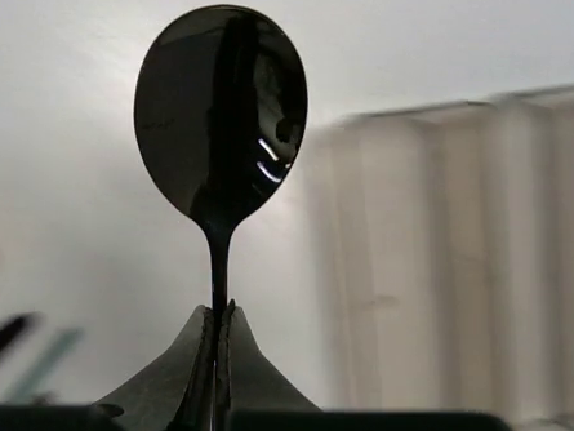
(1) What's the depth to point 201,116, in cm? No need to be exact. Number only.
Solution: 13
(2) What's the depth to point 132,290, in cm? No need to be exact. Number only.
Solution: 29
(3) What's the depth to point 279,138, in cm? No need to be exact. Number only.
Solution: 13
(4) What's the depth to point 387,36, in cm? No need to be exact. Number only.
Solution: 32
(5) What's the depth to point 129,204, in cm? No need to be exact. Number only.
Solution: 29
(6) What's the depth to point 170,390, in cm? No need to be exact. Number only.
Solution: 8
